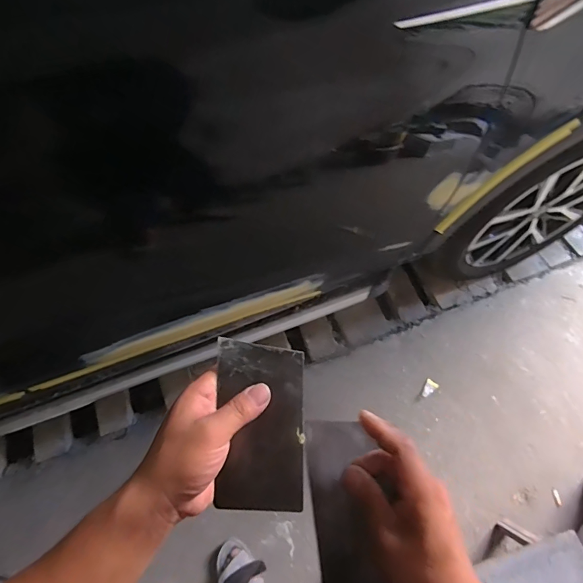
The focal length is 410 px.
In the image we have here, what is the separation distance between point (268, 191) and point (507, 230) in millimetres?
800

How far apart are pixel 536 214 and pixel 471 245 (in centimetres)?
23.9

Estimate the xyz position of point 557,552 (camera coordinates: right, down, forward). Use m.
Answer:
(0.596, 0.585, 0.909)

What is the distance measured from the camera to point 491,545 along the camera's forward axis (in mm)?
1137

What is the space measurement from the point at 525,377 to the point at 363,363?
526mm

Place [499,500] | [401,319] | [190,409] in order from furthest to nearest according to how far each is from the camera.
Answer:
[401,319] → [499,500] → [190,409]

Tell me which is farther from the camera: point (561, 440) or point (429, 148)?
point (561, 440)

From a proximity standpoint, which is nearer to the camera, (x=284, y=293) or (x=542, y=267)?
(x=284, y=293)

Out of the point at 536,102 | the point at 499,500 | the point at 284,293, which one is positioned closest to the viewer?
the point at 536,102

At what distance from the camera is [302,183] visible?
933 millimetres

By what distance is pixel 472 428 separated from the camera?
1.264 m

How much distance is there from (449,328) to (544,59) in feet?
3.104

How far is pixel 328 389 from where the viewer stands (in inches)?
53.02

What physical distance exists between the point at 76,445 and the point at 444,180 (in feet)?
4.385

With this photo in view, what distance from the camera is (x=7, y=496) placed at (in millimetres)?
1244

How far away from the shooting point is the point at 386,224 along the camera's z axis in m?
0.999

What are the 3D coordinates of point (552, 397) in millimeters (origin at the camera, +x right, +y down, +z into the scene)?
(846, 344, 1311)

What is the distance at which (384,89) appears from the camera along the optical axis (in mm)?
826

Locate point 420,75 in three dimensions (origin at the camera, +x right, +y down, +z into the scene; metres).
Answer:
(0.253, -0.422, 0.794)

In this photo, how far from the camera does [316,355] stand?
4.860 ft

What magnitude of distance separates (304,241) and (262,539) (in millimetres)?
841

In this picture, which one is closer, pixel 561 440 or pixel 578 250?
pixel 561 440

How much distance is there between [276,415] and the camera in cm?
33.1
